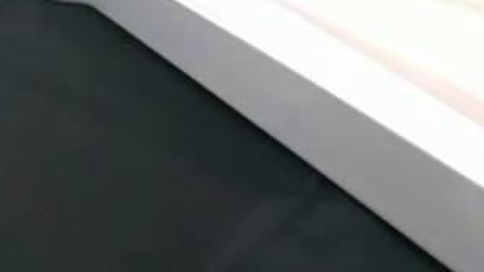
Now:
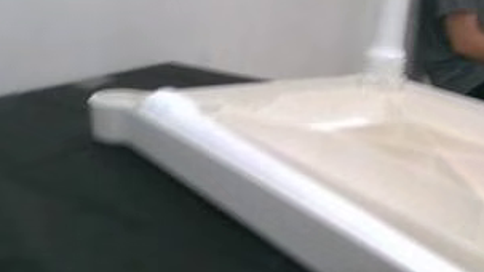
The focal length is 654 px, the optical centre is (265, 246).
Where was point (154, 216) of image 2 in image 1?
[125, 116]
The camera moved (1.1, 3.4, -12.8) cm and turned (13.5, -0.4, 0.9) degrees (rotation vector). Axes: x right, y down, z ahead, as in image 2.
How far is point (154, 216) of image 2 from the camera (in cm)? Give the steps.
Match in image 1: (125, 116)
Lens distortion: small
Corrected for the turn = (125, 116) rotated by (-13.5, 0.4, -0.9) degrees = (131, 274)
Disparity in y = 274 − 216 = 58 px
Pixels from centre = 274 − 246 = 28 px
Depth = (focal length × move down − pixels from centre × move ahead) ÷ disparity = (654 × 3.4 − 28 × (-12.8)) ÷ 58 = (2223.6 − (-358.4)) ÷ 58 = 2582 ÷ 58 = 44.5 cm
